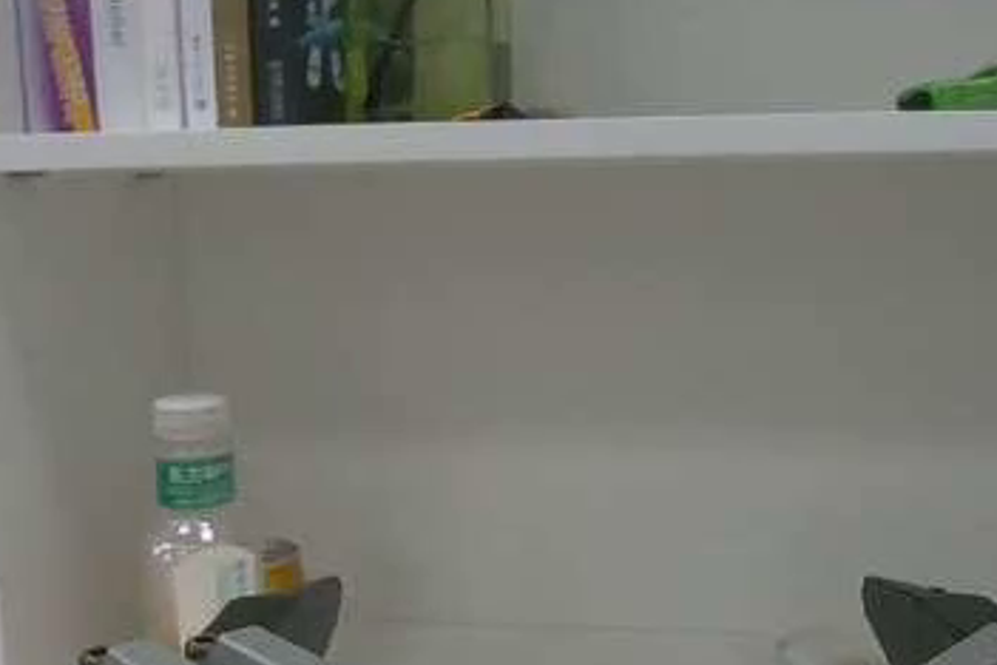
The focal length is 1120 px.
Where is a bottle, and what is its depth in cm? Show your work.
Location: (424, 29)
Opposite edges: (345, 22), (510, 15)
Size in pixels = sqrt((510 - 345)^2 + (22 - 15)^2) = 165 px
Actual size: about 9.5 cm
Depth = focal length * actual size / size in pixels = 1120 * 9.5 / 165 = 64.5 cm
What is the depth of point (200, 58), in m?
0.593
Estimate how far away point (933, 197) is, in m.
0.731
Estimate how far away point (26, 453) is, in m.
0.622
